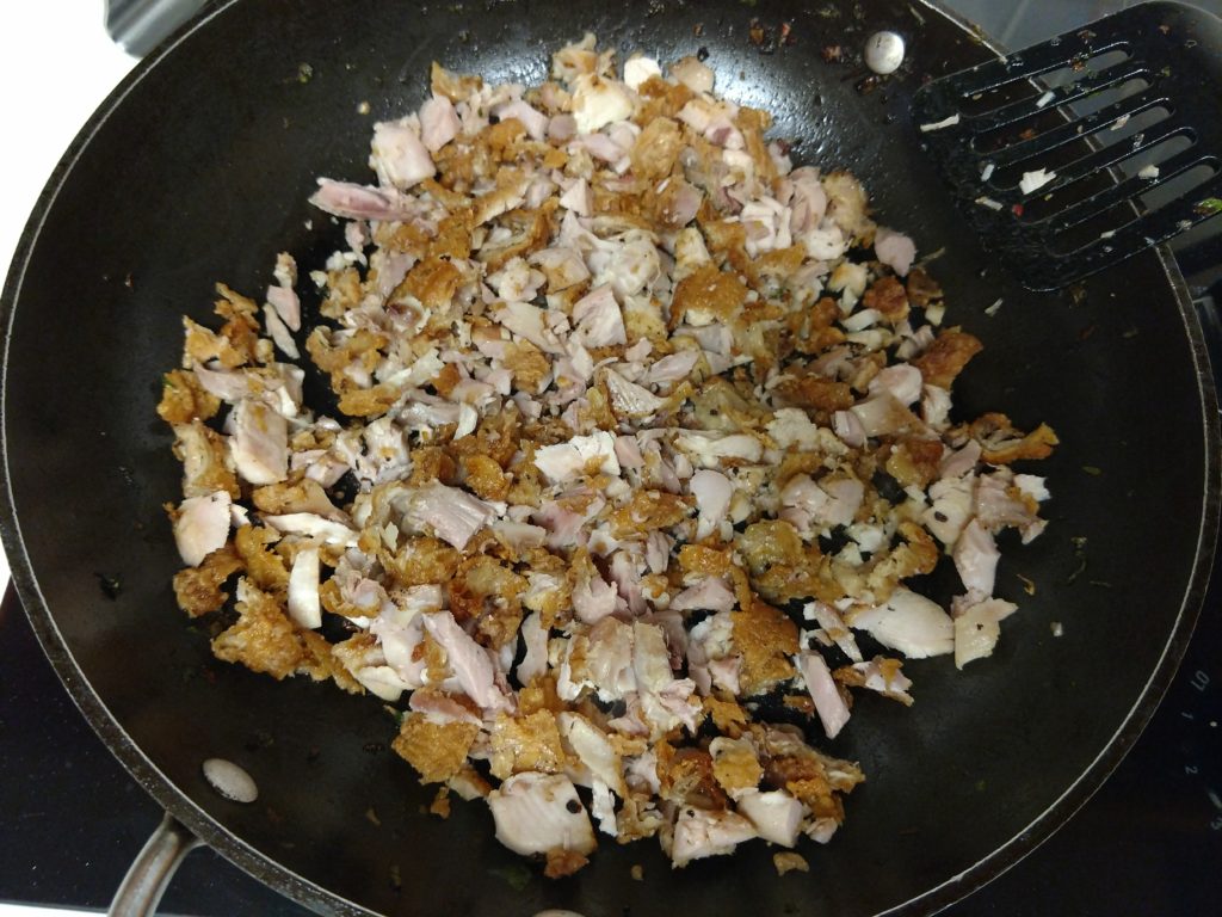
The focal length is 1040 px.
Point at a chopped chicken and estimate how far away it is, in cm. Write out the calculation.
Position in the image: (598, 462)
Opposite edges: (189, 321), (1013, 609)
Size in pixels = sqrt((1013 - 189)^2 + (609 - 321)^2) = 873 px
True size ≈ 20.5 cm
Depth = focal length * true size / size in pixels = 1040 * 20.5 / 873 = 24.4 cm
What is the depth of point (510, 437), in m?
0.243
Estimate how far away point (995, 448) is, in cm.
24.8
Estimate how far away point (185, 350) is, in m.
0.239
